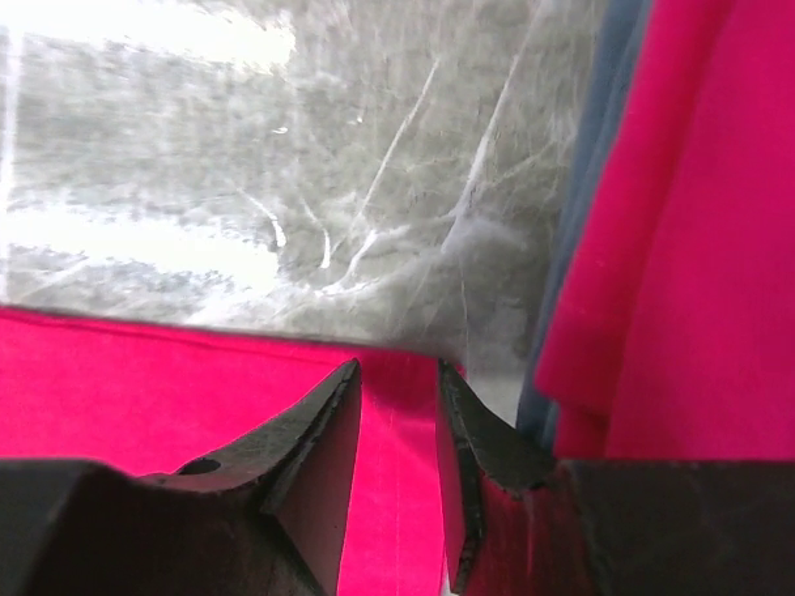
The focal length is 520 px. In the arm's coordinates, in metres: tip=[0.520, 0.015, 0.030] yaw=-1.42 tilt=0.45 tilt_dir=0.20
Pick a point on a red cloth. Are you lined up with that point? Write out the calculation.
Red cloth: pixel (135, 397)
Going straight down, the gripper lands at: (398, 353)
Error right in the picture ≈ -0.087 m
Error up in the picture ≈ -0.017 m
Picture right, in the arm's axes = (cos(yaw), sin(yaw)) = (cos(-1.42), sin(-1.42)) = (0.150, -0.989)
Picture up, in the arm's axes = (-sin(yaw), cos(yaw)) = (0.989, 0.150)
Move = error right × picture right + error up × picture up = -0.087 × (0.150, -0.989) + (-0.017) × (0.989, 0.150) = (-0.030, 0.083) m
Goal = tip + move = (0.520, 0.015) + (-0.030, 0.083) = (0.490, 0.098) m
Distance to move = √((-0.030)² + 0.083²) = 0.088 m
Lined up (within 0.02 m)? 0.088 ≥ 0.02, so no
